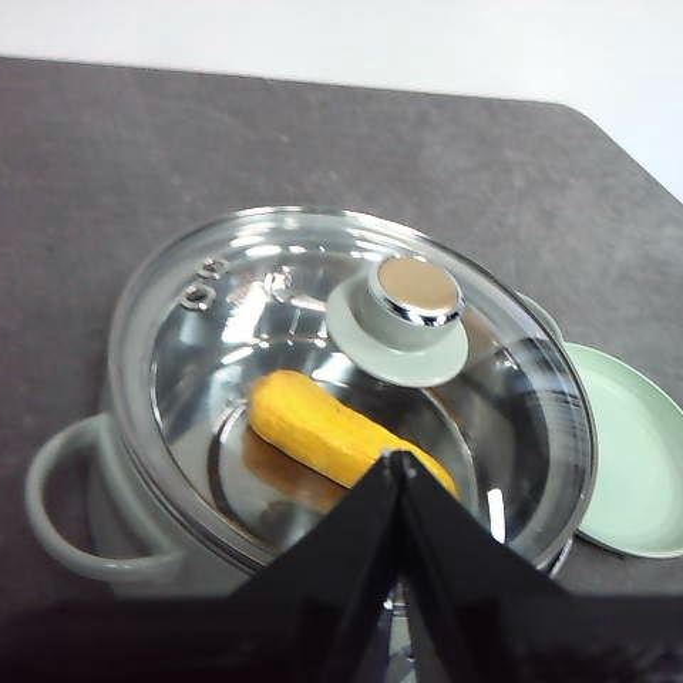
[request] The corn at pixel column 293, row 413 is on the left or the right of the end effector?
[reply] left
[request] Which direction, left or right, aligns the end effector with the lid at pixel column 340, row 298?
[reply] left
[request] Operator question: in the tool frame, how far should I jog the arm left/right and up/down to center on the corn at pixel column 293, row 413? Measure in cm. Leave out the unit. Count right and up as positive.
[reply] [-5.8, -9.1]
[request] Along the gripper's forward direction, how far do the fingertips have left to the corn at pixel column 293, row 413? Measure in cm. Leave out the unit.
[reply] 20.7
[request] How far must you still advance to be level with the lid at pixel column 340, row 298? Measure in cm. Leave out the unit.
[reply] 17.4
